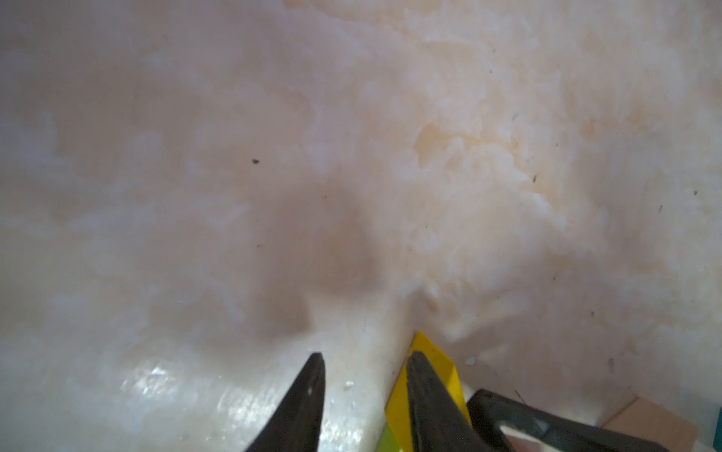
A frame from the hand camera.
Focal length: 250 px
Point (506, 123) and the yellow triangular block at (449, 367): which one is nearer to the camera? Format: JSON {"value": "yellow triangular block at (449, 367)"}
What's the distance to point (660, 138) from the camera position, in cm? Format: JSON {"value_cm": 18.0}
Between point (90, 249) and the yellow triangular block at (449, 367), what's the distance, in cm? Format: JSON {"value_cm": 13.6}
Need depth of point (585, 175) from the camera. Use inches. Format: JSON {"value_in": 6.2}
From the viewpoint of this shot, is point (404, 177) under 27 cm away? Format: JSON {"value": true}
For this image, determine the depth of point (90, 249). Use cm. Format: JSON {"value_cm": 8.4}
